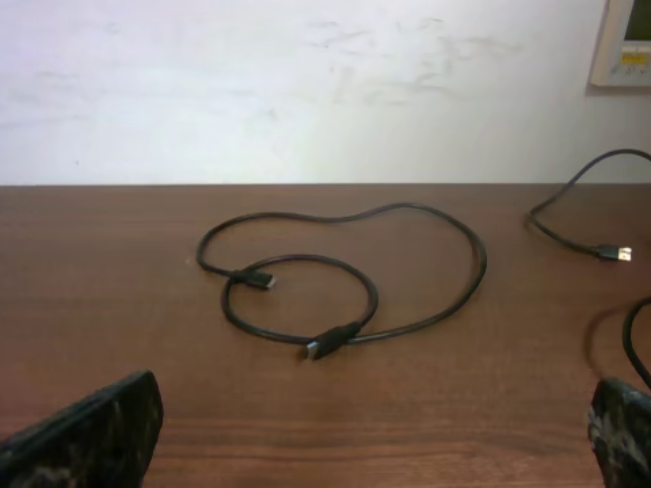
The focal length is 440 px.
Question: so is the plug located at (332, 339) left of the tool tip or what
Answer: Yes

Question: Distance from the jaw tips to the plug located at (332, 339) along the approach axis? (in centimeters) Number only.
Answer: 20.5

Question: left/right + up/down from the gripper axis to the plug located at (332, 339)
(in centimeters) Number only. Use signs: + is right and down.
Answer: (-3.7, 13.8)

